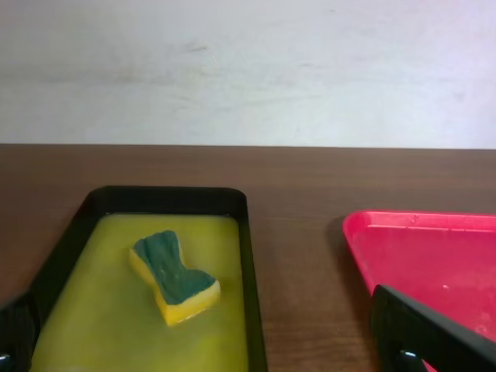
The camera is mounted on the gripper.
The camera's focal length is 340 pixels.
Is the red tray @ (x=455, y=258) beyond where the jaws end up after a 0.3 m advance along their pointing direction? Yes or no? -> no
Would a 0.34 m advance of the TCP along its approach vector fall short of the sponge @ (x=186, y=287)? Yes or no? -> no
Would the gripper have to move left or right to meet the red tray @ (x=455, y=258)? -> right
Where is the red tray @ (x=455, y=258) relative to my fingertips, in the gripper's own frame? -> right: 0.268 m, down: 0.155 m, forward: 0.217 m
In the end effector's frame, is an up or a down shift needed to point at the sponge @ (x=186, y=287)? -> down
